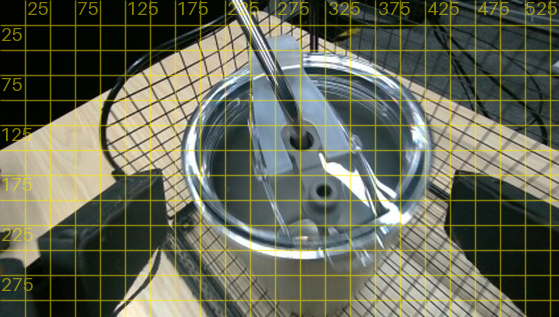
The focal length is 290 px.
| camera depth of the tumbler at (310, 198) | 9.2 cm. |
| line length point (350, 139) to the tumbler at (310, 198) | 3.1 cm. |
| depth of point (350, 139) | 10.9 cm. |
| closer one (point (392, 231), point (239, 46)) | Point (392, 231). |
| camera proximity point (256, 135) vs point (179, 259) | Point (256, 135). |
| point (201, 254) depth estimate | 25.6 cm. |
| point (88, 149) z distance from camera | 34.7 cm. |
